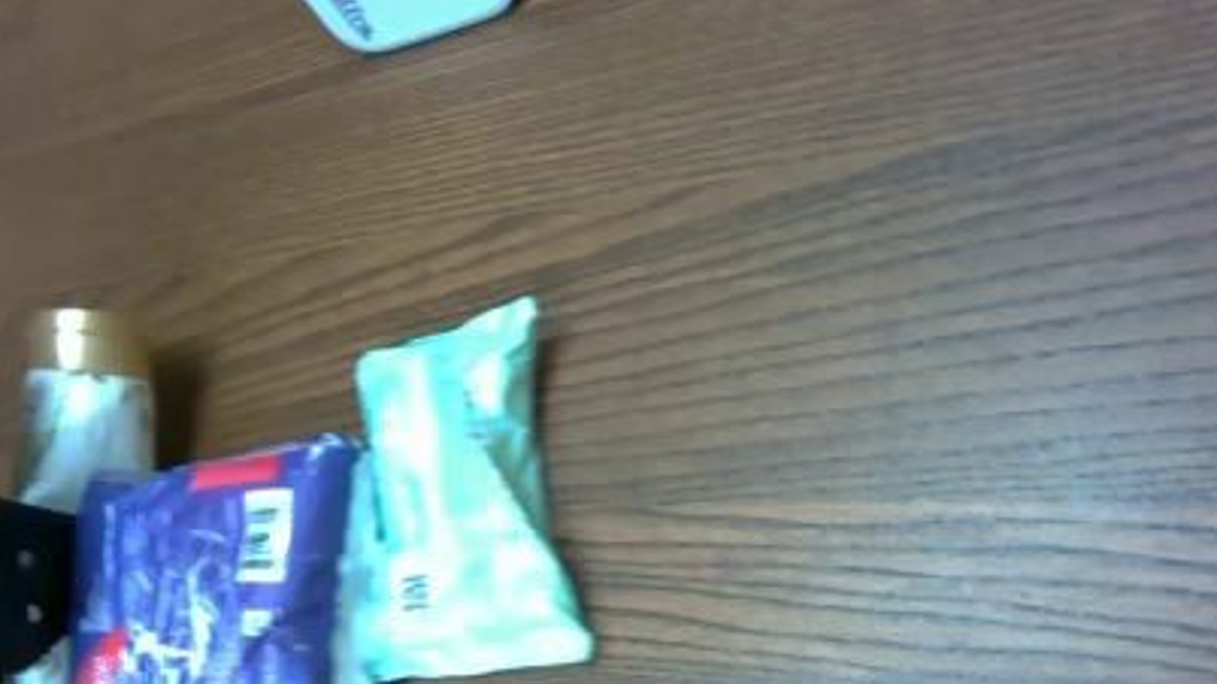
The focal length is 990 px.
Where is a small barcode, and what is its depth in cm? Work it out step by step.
Location: (270, 503)
Edges: (261, 583), (268, 493)
Size in pixels = √((268 - 261)² + (583 - 493)²) = 90 px
Real size ≈ 3.2 cm
Depth = focal length · real size / size in pixels = 990 · 3.2 / 90 = 35.2 cm
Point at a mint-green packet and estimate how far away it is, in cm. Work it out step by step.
Location: (470, 612)
Edges: (424, 336), (480, 673)
Size in pixels = √((480 - 424)² + (673 - 336)²) = 342 px
Real size ≈ 12.5 cm
Depth = focal length · real size / size in pixels = 990 · 12.5 / 342 = 36.2 cm
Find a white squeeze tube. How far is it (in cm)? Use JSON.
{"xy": [89, 382], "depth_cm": 39.4}
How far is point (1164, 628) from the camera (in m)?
0.270
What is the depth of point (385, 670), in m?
0.356
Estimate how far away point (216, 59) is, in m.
0.496
